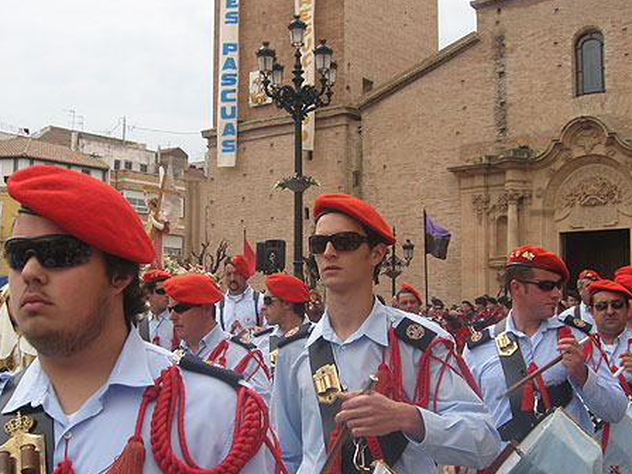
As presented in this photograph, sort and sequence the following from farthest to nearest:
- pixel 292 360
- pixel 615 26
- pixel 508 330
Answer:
pixel 615 26 → pixel 508 330 → pixel 292 360

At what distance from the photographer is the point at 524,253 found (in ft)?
15.6

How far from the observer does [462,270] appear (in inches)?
1090

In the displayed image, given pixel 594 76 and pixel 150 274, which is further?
pixel 594 76

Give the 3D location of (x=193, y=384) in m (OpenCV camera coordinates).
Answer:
(-0.31, 0.37, 2.00)

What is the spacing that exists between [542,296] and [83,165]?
184ft

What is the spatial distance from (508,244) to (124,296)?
83.5 feet

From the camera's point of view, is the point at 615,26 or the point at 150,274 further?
the point at 615,26

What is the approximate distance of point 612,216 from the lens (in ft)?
83.9

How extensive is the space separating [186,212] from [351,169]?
8963 mm

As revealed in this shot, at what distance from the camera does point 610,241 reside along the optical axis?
27513 millimetres

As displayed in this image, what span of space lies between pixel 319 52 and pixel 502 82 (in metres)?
14.9

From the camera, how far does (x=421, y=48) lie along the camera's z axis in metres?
36.2

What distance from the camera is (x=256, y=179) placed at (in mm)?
32769

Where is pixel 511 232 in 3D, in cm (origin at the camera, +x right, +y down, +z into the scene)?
(646, -16, 2660)

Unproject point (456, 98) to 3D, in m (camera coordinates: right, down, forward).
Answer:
(5.03, -4.98, 29.00)

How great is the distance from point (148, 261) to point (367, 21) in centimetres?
3184

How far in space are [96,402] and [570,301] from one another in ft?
45.4

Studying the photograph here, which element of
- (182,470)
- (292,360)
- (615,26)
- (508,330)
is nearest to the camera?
(182,470)

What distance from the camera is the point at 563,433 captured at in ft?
13.3

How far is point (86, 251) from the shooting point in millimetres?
2002

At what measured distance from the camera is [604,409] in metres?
4.45

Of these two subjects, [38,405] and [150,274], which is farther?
[150,274]
